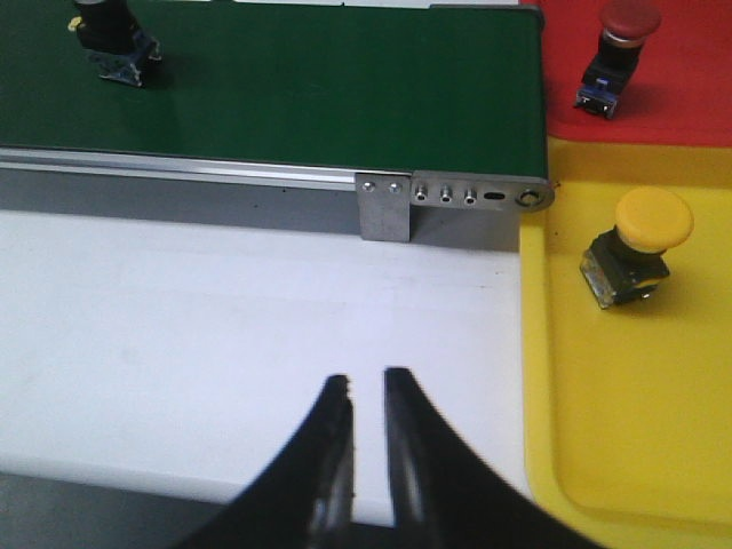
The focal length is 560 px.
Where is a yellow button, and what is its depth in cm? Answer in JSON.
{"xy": [654, 220], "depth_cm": 28.8}
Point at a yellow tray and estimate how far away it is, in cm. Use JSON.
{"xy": [629, 382], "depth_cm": 32.0}
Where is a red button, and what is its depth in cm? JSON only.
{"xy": [631, 20], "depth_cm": 36.7}
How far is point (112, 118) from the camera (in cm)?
36.0
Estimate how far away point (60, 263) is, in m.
0.390
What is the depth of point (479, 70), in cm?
36.3
